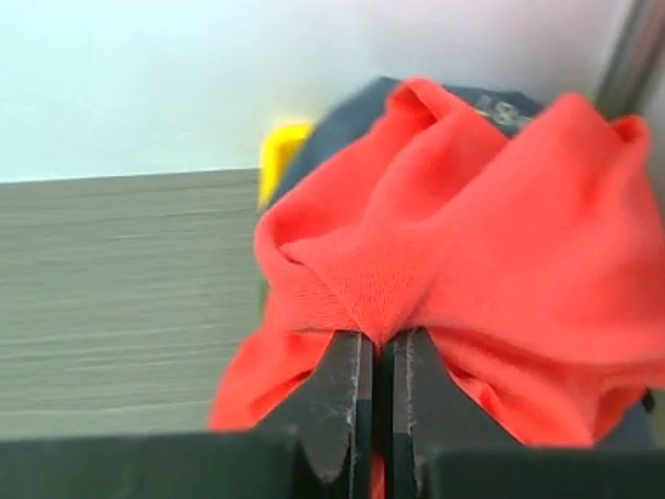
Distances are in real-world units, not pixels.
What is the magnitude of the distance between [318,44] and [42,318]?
1.028 feet

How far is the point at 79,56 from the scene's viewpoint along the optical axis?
47.1 centimetres

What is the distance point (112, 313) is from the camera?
56.2 centimetres

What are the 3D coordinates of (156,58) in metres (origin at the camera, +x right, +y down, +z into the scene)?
(-0.116, -0.127, 0.470)

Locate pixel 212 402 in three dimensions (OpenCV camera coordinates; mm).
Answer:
(-89, 114, 521)

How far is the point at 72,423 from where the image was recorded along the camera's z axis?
1.733ft

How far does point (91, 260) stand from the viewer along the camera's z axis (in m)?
0.584

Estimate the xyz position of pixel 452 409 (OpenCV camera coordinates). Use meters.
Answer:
(0.017, 0.022, 0.092)

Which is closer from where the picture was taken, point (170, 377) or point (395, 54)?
point (395, 54)

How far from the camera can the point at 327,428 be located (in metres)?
0.087

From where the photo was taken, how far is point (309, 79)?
0.485 meters

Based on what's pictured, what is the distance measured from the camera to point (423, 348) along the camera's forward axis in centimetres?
12.2

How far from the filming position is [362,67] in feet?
1.542

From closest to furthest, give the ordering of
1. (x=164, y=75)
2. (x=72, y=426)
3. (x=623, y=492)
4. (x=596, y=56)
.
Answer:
(x=623, y=492), (x=596, y=56), (x=164, y=75), (x=72, y=426)

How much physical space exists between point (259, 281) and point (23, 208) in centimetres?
22.1

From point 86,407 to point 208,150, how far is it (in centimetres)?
22.1

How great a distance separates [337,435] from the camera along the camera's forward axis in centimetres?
8.4

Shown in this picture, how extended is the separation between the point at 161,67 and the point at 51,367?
24.8 cm

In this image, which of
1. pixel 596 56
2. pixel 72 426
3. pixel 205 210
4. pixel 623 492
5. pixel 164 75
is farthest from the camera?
pixel 205 210

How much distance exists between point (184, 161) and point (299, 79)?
15.1 cm

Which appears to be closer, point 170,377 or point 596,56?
point 596,56

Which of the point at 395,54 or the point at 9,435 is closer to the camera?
the point at 395,54

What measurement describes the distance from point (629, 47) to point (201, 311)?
0.366 m
